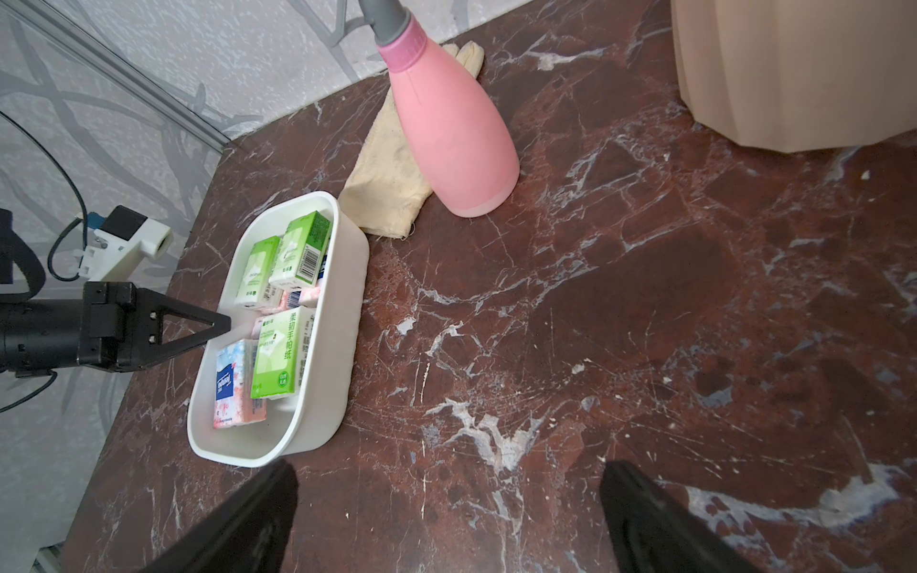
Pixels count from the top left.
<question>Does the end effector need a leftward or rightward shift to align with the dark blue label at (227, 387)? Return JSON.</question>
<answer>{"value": "left"}</answer>
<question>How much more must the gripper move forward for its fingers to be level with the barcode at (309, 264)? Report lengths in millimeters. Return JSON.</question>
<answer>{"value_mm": 237}</answer>
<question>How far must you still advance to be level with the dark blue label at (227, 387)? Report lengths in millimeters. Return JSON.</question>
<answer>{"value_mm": 174}</answer>
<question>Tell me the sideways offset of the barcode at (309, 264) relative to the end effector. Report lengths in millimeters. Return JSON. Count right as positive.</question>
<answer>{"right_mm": -143}</answer>
